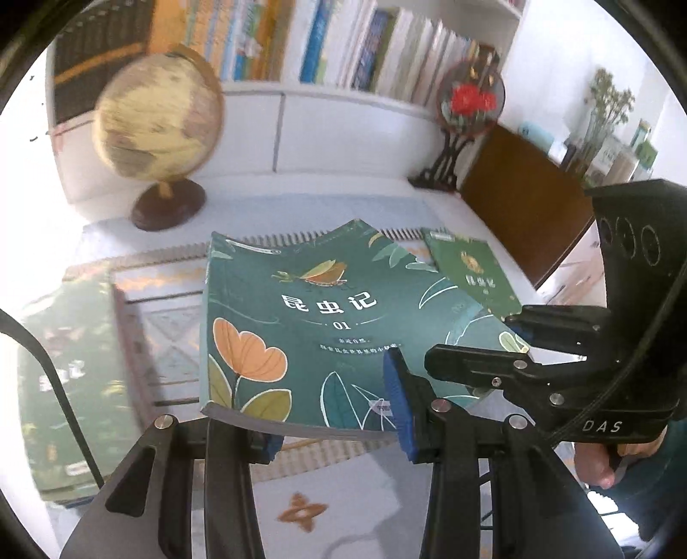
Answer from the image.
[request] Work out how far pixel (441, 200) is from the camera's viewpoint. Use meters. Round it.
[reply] About 0.58 m.
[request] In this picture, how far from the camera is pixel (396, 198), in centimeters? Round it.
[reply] Looks like 53 cm.
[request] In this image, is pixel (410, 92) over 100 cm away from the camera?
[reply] Nope.
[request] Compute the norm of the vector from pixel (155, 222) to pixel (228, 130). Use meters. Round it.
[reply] Best guess: 0.21 m.
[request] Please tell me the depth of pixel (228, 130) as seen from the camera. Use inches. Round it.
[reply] I'd say 15 in.
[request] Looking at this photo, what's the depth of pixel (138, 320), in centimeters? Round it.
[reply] Depth: 24 cm.
